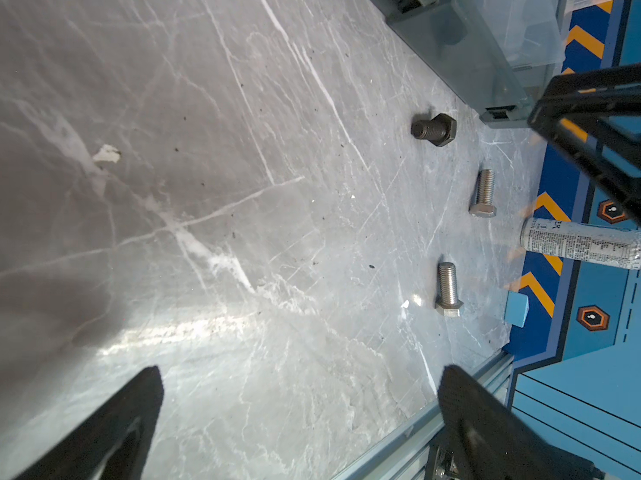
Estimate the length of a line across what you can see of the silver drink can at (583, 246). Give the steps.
Physical size ~ 5.4 cm
Opposite edges: (582, 260), (586, 225)
Apparent size = sqrt((586 - 582)**2 + (260 - 225)**2) = 35 px
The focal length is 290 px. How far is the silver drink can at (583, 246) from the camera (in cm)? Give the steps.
Depth = focal length * physical size / apparent size = 290 * 5.4 / 35 = 44.7 cm
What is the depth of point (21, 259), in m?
0.090
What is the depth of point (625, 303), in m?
0.530
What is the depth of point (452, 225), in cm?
30.7
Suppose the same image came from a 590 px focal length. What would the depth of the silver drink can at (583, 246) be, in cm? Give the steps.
Depth = focal length * physical size / apparent size = 590 * 5.4 / 35 = 91.0 cm
